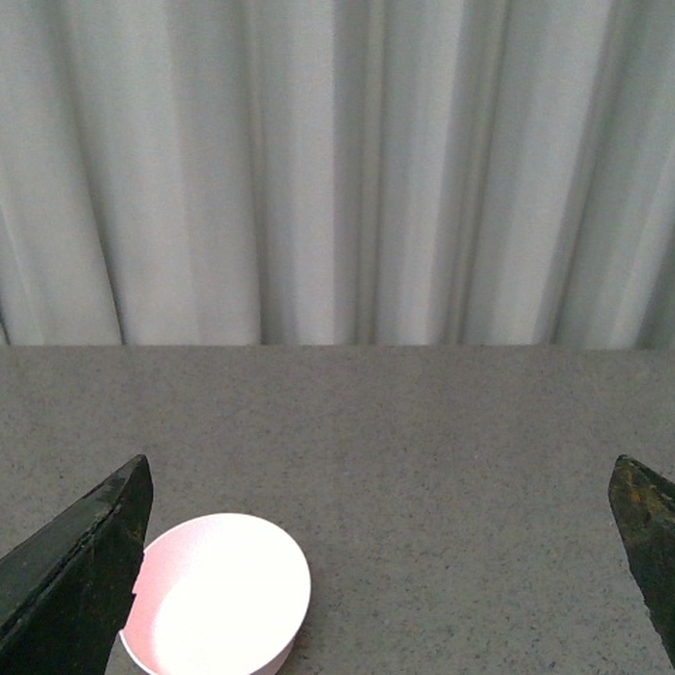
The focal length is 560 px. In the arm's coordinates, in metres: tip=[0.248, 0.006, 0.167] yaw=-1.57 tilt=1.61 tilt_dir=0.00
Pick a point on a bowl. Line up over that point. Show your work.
Bowl: pixel (215, 591)
Spot straight below the gripper: below the image
Offset right in the image ≈ -0.091 m
Offset up in the image ≈ 0.197 m
Image right, in the arm's axes = (cos(yaw), sin(yaw)) = (cos(-1.57), sin(-1.57)) = (0.001, -1.000)
Image up, in the arm's axes = (-sin(yaw), cos(yaw)) = (1.000, 0.001)
Move = offset right × image right + offset up × image up = -0.091 × (0.001, -1.000) + 0.197 × (1.000, 0.001) = (0.197, 0.091) m
Goal = tip + move = (0.248, 0.006) + (0.197, 0.091) = (0.445, 0.097) m
Length of the move = √(0.197² + 0.091²) = 0.217 m
Lined up before moving (within 0.02 m)? 0.217 ≥ 0.02, so no
